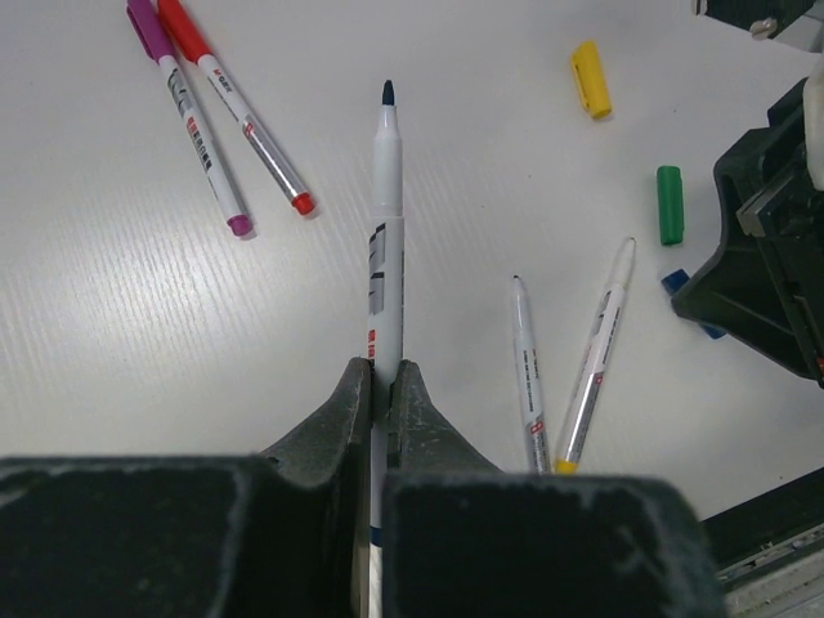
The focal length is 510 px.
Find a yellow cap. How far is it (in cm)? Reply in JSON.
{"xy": [587, 71], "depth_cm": 27.4}
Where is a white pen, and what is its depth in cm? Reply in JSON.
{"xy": [580, 417], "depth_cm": 25.2}
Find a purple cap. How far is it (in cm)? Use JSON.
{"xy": [156, 41], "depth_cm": 26.3}
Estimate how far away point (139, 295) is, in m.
0.254
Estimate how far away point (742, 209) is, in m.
0.149
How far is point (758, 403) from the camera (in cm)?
26.5
